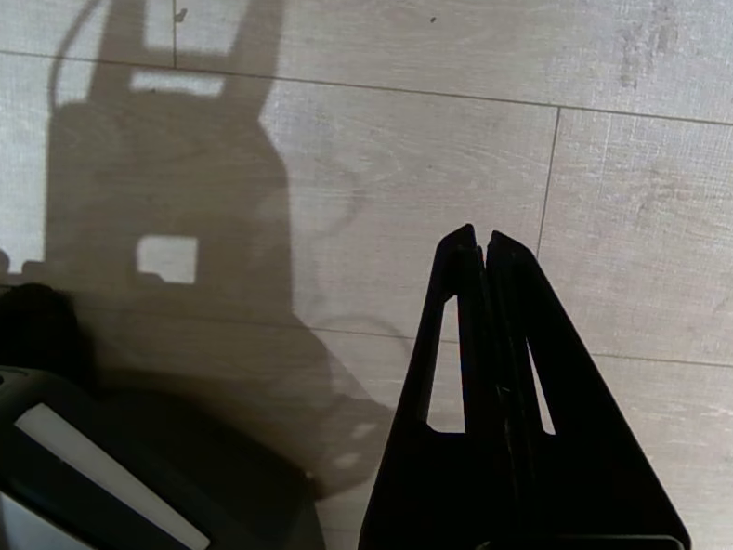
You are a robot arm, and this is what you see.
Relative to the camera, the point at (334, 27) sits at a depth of 43.8 cm.
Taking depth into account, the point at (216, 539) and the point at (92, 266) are 27.1 cm apart.
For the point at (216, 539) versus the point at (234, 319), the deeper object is the point at (234, 319).
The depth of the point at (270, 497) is 50.3 cm.
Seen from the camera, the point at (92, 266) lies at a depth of 51.5 cm.
